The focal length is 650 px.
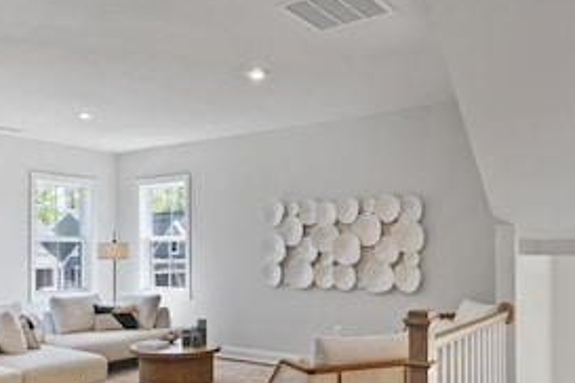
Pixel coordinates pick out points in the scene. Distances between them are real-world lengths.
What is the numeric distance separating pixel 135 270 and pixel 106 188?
1117 millimetres

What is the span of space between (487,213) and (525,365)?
4.81 ft

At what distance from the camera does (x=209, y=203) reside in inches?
298

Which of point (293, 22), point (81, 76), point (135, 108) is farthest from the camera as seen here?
point (135, 108)

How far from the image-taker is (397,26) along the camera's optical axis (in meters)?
4.10

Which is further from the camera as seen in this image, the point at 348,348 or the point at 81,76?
the point at 81,76

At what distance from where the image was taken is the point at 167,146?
314 inches

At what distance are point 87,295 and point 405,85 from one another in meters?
4.10

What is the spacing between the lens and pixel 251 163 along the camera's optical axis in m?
7.27

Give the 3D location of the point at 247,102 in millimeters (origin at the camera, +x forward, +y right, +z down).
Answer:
(5882, -371, -768)

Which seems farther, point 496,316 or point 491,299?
point 491,299

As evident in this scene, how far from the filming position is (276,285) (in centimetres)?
692

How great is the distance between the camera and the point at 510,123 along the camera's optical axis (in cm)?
364

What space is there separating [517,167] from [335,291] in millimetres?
2974

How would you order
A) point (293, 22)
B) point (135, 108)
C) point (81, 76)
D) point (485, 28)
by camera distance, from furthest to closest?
point (135, 108) > point (81, 76) > point (293, 22) > point (485, 28)

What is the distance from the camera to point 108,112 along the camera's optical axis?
6148mm

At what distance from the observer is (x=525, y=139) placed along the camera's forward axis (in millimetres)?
3719

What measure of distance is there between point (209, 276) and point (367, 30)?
415 cm

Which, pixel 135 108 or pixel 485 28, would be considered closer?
pixel 485 28

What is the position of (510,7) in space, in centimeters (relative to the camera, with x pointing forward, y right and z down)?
(315, 100, -81)

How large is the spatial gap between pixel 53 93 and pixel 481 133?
3.48m

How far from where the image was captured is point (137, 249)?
8.12m

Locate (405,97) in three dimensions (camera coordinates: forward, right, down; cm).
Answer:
(582, 99, -78)
